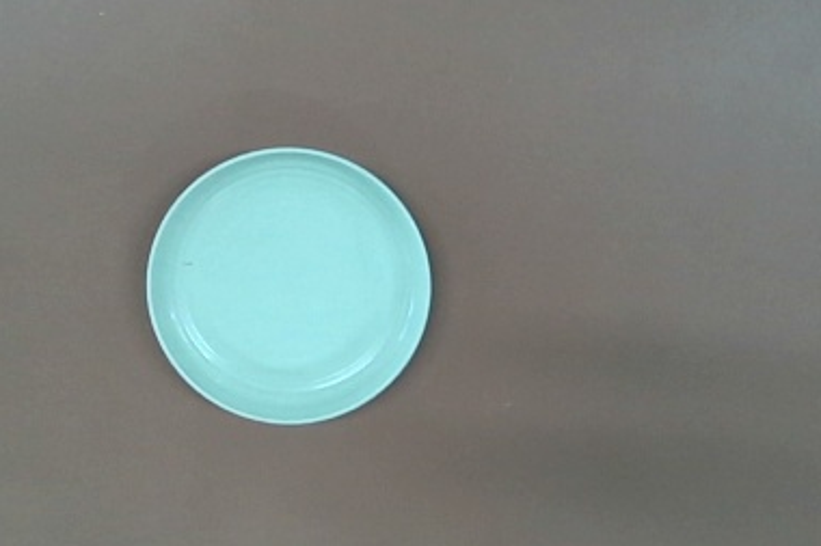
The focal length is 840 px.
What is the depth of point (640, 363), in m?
0.617
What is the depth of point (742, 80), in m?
0.570
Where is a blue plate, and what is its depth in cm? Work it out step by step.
Pixel: (290, 273)
Opposite edges: (147, 287), (428, 287)
Size in the image = 428 - 147 = 281 px
Actual size ≈ 19.8 cm
Distance = focal length · actual size / size in the image = 840 · 19.8 / 281 = 59.2 cm
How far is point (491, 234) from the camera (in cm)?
59.9
